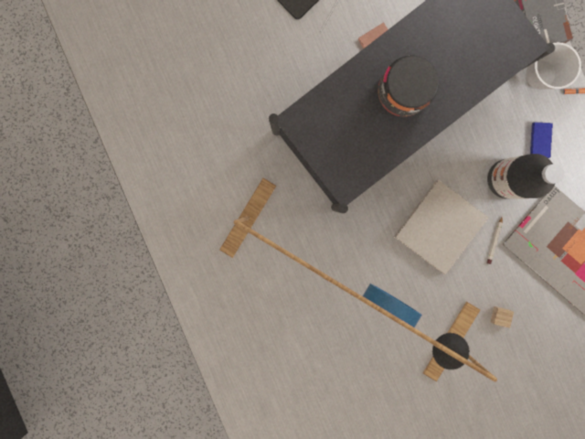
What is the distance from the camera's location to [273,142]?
165.2 cm

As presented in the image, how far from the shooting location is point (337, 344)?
1.66 m

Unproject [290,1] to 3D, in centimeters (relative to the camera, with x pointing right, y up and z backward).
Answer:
(-0.4, 40.9, -163.8)

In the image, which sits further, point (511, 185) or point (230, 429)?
point (230, 429)

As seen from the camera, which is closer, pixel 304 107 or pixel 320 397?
pixel 304 107

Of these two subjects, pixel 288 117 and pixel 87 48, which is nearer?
pixel 288 117

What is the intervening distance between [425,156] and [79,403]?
1.35 m

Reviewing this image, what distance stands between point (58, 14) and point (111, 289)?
3.325 feet

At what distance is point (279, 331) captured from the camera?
1659mm

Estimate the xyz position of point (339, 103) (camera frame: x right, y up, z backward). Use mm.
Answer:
(75, 185, -1397)

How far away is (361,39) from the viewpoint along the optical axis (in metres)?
1.63

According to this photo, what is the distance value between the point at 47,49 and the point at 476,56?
1465 mm

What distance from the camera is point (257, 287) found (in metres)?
1.66

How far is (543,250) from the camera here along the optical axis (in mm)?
1643

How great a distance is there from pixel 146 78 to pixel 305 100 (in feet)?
1.30

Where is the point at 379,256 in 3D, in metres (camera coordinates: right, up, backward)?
(0.166, -0.070, -1.656)

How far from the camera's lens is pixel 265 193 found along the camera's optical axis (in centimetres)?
164.2

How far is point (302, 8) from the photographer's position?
1638 mm

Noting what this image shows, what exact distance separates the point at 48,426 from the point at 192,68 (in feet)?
4.29

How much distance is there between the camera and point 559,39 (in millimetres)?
1571

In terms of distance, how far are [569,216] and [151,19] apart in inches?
34.31
